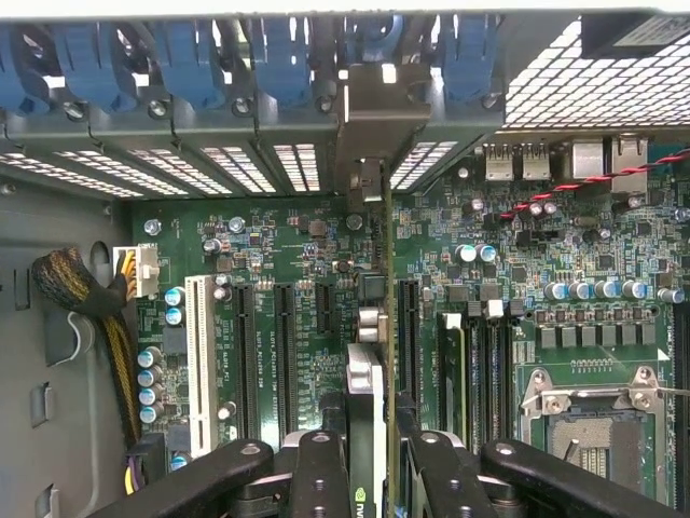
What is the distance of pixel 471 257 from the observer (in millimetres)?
209

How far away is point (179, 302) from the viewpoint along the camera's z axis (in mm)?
206

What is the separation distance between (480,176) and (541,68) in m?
0.09

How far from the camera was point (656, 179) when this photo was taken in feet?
0.71

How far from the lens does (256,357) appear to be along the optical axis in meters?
0.21

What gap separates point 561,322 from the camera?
21.7 cm

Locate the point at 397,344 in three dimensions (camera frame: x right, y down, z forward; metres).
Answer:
(0.027, 0.040, 0.214)

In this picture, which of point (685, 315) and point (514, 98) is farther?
point (685, 315)

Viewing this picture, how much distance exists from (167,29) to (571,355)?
8.80 inches

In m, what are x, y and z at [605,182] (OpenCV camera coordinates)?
(0.119, -0.037, 0.191)

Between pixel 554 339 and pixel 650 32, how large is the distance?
164mm

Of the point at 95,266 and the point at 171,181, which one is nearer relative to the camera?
the point at 171,181

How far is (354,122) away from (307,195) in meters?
0.12

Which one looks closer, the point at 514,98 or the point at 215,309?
the point at 514,98

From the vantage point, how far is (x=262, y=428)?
0.21 metres

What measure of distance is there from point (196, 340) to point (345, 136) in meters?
0.14

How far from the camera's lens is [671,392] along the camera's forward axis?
0.687 ft

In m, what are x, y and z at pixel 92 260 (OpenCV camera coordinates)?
(-0.114, -0.002, 0.191)

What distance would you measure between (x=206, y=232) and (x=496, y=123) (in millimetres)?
152

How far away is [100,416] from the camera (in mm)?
190

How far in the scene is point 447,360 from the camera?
208 millimetres

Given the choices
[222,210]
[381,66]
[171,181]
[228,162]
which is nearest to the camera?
[381,66]

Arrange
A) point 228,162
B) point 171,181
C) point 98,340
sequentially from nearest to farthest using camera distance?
point 228,162 < point 171,181 < point 98,340
